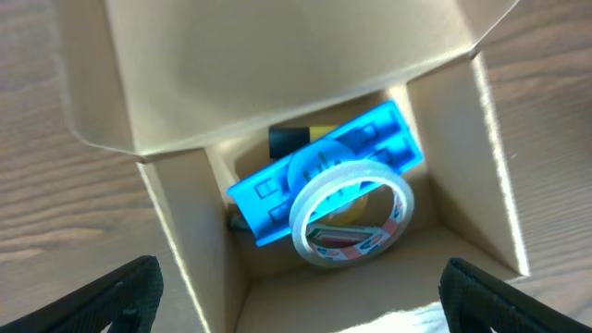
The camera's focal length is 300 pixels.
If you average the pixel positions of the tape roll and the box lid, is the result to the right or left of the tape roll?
left
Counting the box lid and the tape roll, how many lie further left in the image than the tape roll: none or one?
one
